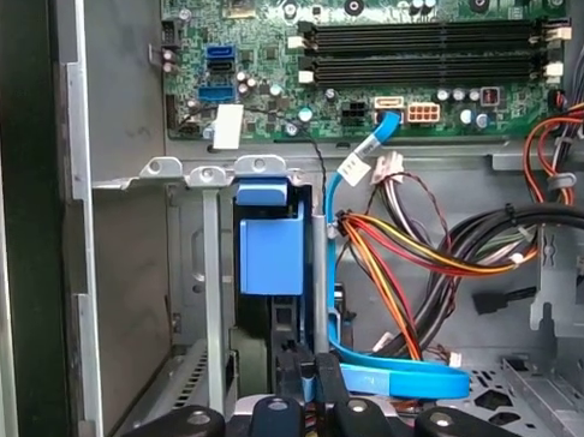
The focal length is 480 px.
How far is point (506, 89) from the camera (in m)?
0.283
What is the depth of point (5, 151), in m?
0.150
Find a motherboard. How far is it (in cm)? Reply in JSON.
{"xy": [326, 13], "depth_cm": 28.9}
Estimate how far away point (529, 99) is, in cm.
28.3
